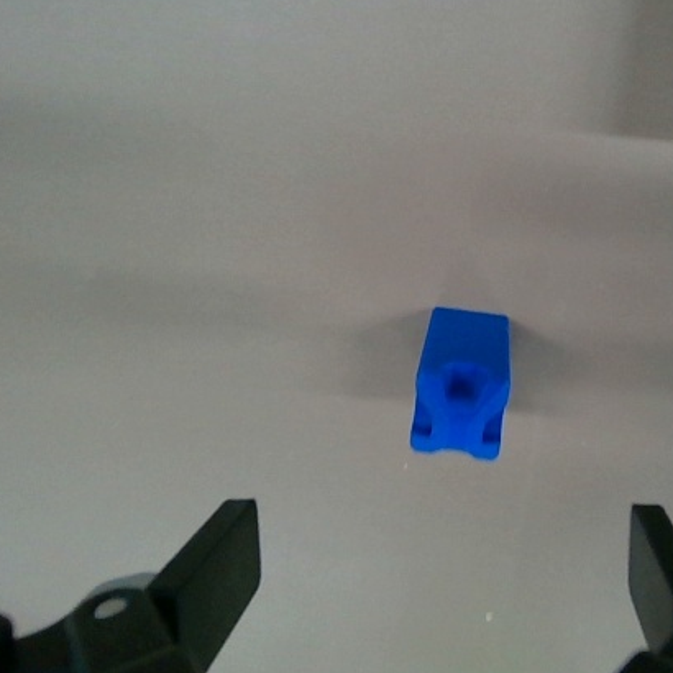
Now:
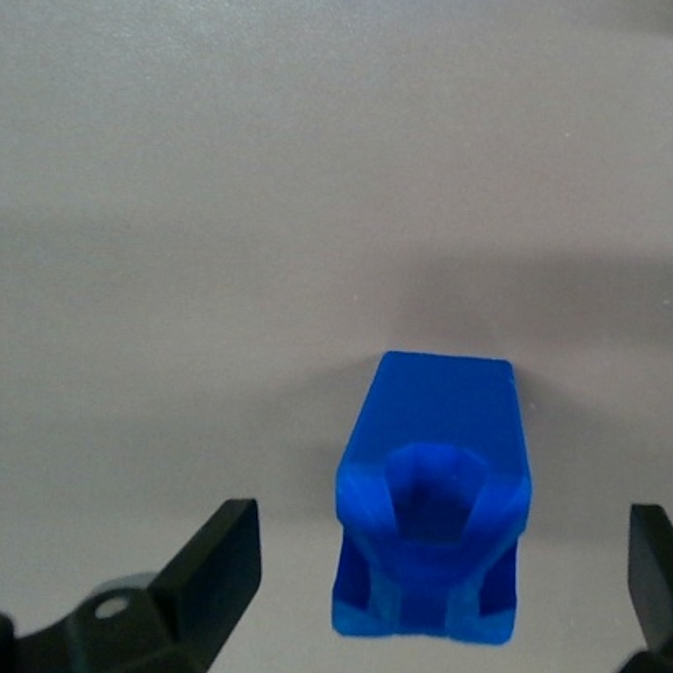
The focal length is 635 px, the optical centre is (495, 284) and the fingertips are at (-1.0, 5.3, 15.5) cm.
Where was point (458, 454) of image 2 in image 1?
[475, 368]
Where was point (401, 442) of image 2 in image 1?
[446, 361]
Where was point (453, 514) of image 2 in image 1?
[471, 396]
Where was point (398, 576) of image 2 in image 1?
[445, 421]
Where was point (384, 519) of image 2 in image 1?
[439, 395]
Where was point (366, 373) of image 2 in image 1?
[423, 320]
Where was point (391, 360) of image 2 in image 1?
[438, 313]
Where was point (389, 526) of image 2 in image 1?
[441, 397]
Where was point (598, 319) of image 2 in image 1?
[561, 293]
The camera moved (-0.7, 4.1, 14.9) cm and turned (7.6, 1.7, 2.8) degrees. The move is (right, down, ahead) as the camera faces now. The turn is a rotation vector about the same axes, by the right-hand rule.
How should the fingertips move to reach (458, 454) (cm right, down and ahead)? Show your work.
Match in image 1: (475, 368)
Lens distortion: small
Corrected for the turn = (475, 368) rotated by (-7.6, -1.7, -2.8) degrees = (462, 457)
Parallax in x = 462 − 458 = 4 px, too small to triangulate
Estimated depth ≈ 15.8 cm
Right of the camera = (x − centre x) × depth / focal length = (458 − 495) × 15.8 / 635 = -0.9 cm
Down from the camera = (y − centre y) × depth / focal length = (454 − 284) × 15.8 / 635 = 4.2 cm
Offset = (right, down, depth) − fingertips = (-0.9, 4.2, 15.8) − (-1.0, 5.3, 15.5) = (0.1, -1.1, 0.3) cm
Between the fingers? maybe
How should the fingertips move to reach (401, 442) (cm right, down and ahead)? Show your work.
Match in image 1: (446, 361)
Lens distortion: small
Corrected for the turn = (446, 361) rotated by (-7.6, -1.7, -2.8) degrees = (432, 452)
Parallax in x = 432 − 401 = 31 px
Pixels from centre = 432 − 495 = -63 px
Depth = (focal length × move right − pixels from centre × move ahead) / parallax = (635 × (-0.7) − (-63) × 14.9) / 31 = (-444.5 − (-938.7)) / 31 = 494.2 / 31 = 15.9 cm
Right of the camera = (x − centre x) × depth / focal length = (401 − 495) × 15.9 / 635 = -2.4 cm
Down from the camera = (y − centre y) × depth / focal length = (442 − 284) × 15.9 / 635 = 4.0 cm
Offset = (right, down, depth) − fingertips = (-2.4, 4.0, 15.9) − (-1.0, 5.3, 15.5) = (-1.4, -1.3, 0.4) cm
Between the fingers? maybe
